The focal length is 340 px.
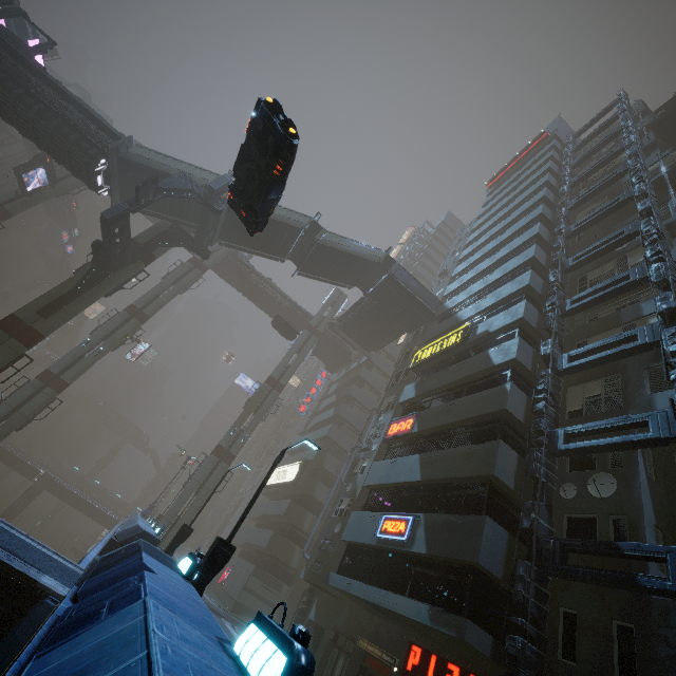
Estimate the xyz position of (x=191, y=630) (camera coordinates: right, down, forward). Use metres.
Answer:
(-1.48, 2.95, 3.42)

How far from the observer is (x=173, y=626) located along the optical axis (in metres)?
3.12

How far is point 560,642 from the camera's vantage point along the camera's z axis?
33.3ft

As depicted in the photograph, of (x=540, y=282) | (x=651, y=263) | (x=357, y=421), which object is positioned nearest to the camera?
(x=651, y=263)

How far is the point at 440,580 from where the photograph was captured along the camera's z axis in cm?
1159

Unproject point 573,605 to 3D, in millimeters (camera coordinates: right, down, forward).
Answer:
(7257, 8268, 10438)

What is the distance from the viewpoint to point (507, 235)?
27.3 metres

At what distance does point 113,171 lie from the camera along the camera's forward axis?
22562 millimetres

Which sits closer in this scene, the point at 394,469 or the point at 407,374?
the point at 394,469

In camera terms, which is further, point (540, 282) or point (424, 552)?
point (540, 282)

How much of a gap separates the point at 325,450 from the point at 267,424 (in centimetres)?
4446

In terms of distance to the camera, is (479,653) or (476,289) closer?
(479,653)

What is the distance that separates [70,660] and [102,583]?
3.53 m

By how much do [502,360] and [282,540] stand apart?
26514 mm

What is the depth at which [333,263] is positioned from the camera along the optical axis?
29.8 metres

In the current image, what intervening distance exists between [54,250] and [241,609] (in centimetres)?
6613

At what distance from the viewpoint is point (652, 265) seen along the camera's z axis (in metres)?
13.9

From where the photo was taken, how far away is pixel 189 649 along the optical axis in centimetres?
278

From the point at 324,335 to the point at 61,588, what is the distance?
37444 millimetres

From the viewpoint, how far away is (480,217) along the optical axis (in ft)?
127

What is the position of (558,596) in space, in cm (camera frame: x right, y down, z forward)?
(711, 834, 1091)

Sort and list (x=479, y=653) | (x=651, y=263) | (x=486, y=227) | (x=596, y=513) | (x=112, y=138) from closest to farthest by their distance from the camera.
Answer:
(x=479, y=653) → (x=596, y=513) → (x=651, y=263) → (x=112, y=138) → (x=486, y=227)

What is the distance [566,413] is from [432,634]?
1051cm
